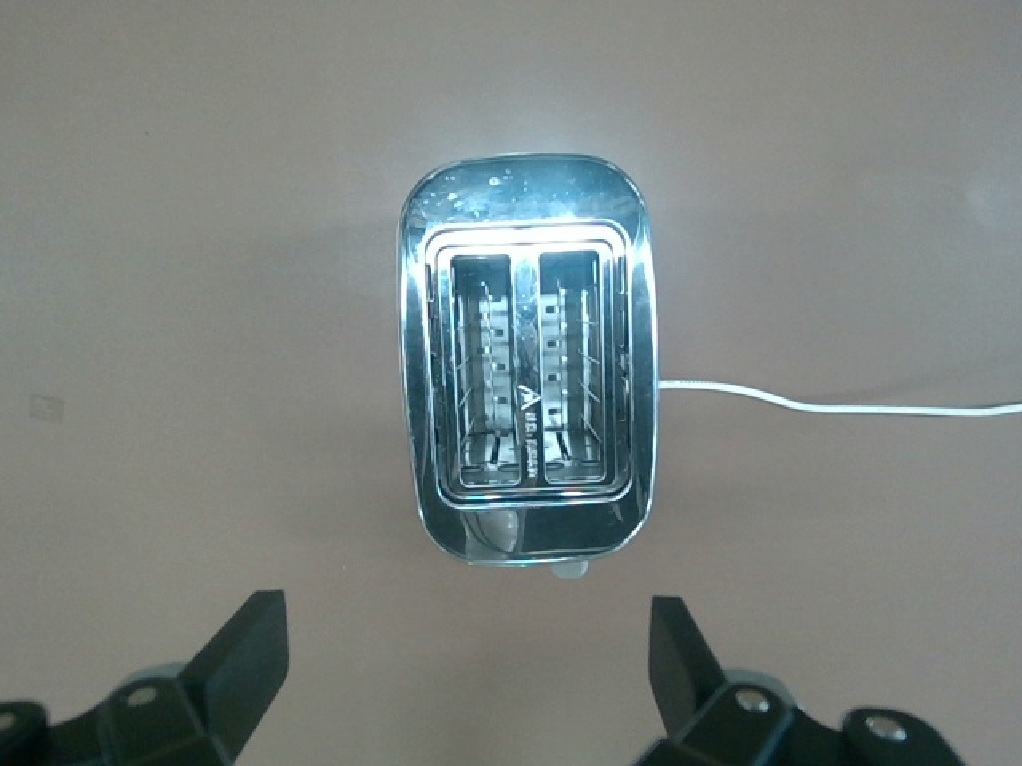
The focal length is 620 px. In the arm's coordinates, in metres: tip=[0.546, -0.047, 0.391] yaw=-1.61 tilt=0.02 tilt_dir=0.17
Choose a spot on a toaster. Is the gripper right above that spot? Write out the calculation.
Toaster: at (524, 383)
Where the gripper would land: (496, 444)
Gap right in the image ≈ 0.017 m
Gap up in the image ≈ 0.040 m
Image right, in the arm's axes = (cos(yaw), sin(yaw)) = (cos(-1.61), sin(-1.61)) = (-0.039, -0.999)
Image up, in the arm's axes = (-sin(yaw), cos(yaw)) = (0.999, -0.039)
Move = gap right × image right + gap up × image up = 0.017 × (-0.039, -0.999) + 0.040 × (0.999, -0.039) = (0.039, -0.019) m
Target = tip + move = (0.546, -0.047) + (0.039, -0.019) = (0.585, -0.066) m
Length of the move = √(0.039² + (-0.019)²) = 0.043 m
Lined up (within 0.02 m)? 0.043 ≥ 0.02, so no
